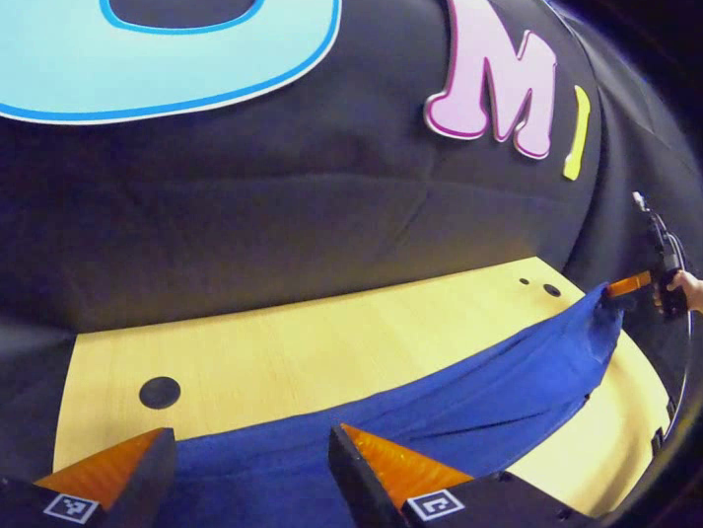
What's the depth of the spot at pixel (165, 355) in this frame?
=> 13.7 in.
Of the spot at pixel (472, 234) and the spot at pixel (172, 276), which is a longer way from the camera?
=> The spot at pixel (472, 234).
Give me the depth of the spot at pixel (278, 399).
=> 13.3 in.
whats closer to the camera the spot at pixel (226, 421) or the spot at pixel (506, 175)
=> The spot at pixel (226, 421).
